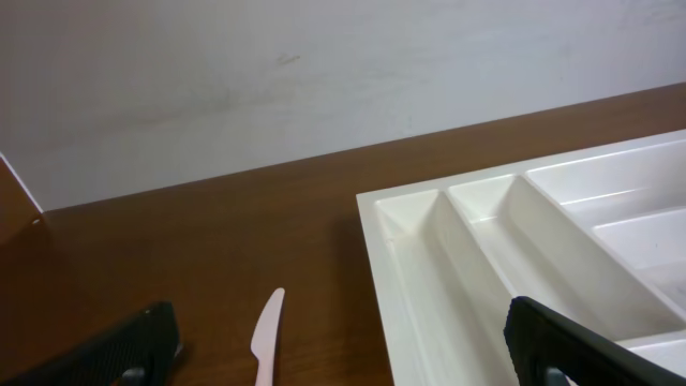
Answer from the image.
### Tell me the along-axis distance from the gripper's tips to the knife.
14.0 cm

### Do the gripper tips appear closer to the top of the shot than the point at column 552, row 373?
Yes

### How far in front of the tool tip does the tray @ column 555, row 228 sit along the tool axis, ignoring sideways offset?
19.6 cm

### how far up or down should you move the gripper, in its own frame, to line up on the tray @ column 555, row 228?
Down by 9.3 cm

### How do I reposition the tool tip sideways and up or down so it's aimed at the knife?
Left by 6.9 cm, then down by 17.6 cm

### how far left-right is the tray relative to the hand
Right by 19.1 cm

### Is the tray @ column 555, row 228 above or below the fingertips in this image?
Above

